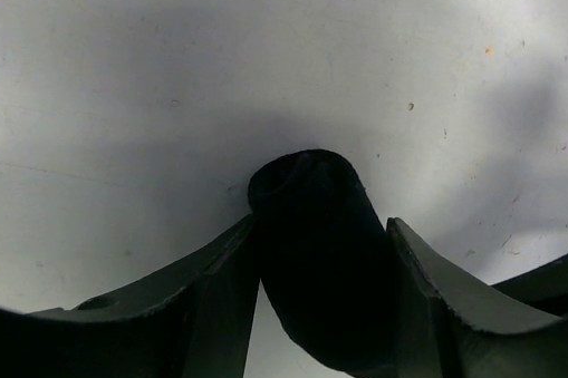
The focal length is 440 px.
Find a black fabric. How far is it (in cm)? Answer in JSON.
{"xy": [324, 253], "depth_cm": 12.6}
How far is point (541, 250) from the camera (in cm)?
28.0
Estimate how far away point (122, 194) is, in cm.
12.5
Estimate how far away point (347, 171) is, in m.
0.136
